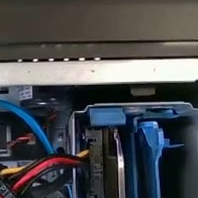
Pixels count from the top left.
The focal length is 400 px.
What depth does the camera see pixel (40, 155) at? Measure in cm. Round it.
24 centimetres
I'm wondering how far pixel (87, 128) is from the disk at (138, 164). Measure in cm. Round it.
5 centimetres
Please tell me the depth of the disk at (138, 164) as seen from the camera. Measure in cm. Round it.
23 centimetres
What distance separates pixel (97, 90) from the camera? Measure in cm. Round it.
20 centimetres
